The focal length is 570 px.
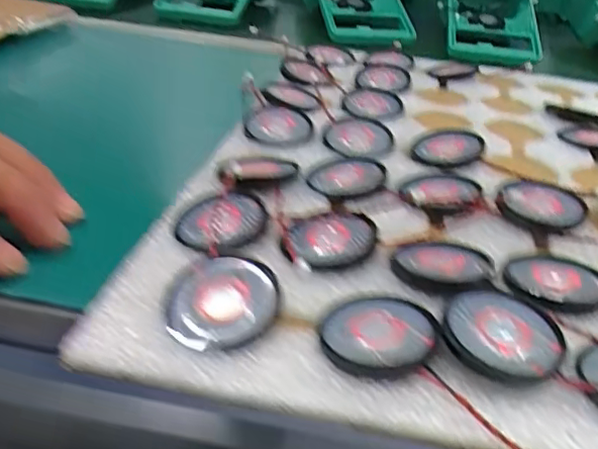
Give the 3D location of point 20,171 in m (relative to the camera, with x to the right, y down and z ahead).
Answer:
(-0.099, -0.019, 0.205)

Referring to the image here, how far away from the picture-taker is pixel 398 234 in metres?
0.204

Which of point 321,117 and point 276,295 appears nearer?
point 276,295

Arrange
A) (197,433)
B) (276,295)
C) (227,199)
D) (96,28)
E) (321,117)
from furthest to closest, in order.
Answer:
(197,433), (96,28), (321,117), (227,199), (276,295)

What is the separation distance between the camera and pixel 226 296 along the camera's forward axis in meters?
0.169

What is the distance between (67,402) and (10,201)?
99.3 cm

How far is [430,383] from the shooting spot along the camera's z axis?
0.147m

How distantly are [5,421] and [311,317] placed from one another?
44.79 inches

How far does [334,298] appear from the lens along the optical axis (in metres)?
0.175

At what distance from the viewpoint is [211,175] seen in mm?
235

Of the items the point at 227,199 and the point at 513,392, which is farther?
the point at 227,199

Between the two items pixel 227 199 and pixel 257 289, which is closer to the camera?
pixel 257 289

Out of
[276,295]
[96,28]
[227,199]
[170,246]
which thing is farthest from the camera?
[96,28]

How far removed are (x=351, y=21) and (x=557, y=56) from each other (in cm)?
26.1

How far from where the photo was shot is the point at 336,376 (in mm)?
149

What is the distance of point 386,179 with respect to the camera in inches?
9.27

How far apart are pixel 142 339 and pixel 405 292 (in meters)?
0.079

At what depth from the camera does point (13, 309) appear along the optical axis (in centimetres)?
18.7

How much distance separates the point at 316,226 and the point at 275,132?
84mm

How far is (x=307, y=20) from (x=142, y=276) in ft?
1.558

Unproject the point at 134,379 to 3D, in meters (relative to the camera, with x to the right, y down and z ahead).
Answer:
(-0.044, 0.042, 0.154)

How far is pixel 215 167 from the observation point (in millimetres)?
239

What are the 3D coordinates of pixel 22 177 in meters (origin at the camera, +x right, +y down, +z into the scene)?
(-0.098, -0.017, 0.204)
